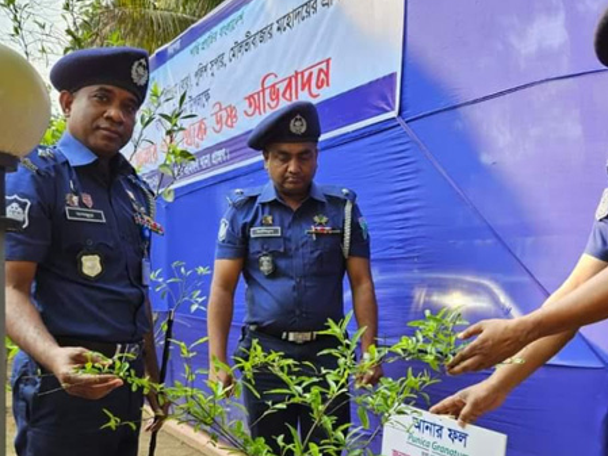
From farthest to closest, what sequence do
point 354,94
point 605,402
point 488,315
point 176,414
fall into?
1. point 354,94
2. point 488,315
3. point 605,402
4. point 176,414

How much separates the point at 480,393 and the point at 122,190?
1.31m

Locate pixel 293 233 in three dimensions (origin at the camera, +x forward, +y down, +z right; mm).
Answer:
(2423, 22, -40)

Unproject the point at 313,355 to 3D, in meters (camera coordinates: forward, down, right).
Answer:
(2.29, 0.50, 0.04)

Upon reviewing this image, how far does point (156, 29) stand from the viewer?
29.2 ft

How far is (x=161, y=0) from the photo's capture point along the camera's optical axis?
9.26 m

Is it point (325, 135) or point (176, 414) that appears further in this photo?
point (325, 135)

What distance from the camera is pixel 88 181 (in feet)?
6.21

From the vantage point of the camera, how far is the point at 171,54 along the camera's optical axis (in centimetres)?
521

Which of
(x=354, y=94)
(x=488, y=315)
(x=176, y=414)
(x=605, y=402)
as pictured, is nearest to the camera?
(x=176, y=414)

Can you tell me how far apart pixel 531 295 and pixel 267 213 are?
3.67ft

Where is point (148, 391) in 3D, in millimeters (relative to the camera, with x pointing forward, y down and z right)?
(1338, 362, -340)

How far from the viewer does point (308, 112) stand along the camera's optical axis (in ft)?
8.00

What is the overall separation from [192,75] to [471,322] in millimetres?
3328

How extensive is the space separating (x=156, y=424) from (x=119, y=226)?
68cm

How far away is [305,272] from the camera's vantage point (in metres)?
2.37

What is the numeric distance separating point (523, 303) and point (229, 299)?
1199 millimetres

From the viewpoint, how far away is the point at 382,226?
2778 millimetres

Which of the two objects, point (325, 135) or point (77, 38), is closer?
point (77, 38)

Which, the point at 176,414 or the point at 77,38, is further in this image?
the point at 77,38

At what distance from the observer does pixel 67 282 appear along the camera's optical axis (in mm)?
1785

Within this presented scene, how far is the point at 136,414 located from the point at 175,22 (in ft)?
26.9

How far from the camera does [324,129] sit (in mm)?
3195
